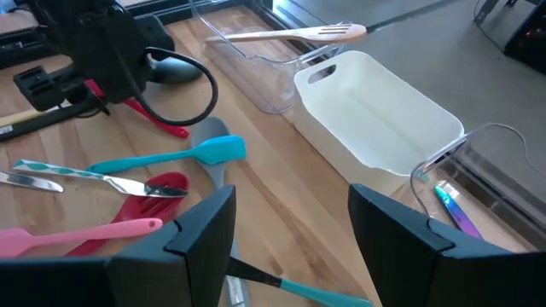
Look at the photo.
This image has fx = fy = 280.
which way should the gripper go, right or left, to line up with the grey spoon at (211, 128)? left
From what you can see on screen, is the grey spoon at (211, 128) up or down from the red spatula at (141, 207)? up
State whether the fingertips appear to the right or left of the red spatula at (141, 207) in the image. right
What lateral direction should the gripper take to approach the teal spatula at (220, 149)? left
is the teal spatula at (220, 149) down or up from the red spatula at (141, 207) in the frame up
